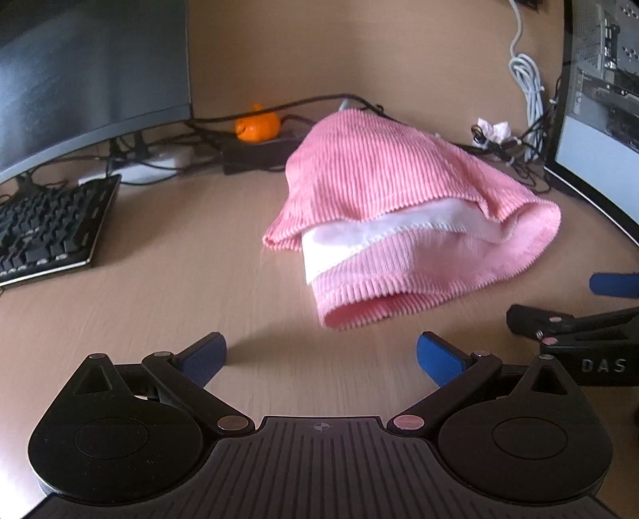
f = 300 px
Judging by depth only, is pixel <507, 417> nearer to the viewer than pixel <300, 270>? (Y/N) Y.
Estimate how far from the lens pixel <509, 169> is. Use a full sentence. Pixel <509, 169> is at a depth of 369 millimeters.
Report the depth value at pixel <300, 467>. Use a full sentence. From the look of it, pixel <300, 467> is 48 millimeters from the camera.
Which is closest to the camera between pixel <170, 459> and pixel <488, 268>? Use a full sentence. Of pixel <170, 459> and pixel <488, 268>, the lower depth value goes to pixel <170, 459>.
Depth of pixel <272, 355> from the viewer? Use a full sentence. The z-distance from the camera to pixel <272, 355> is 153 millimeters.
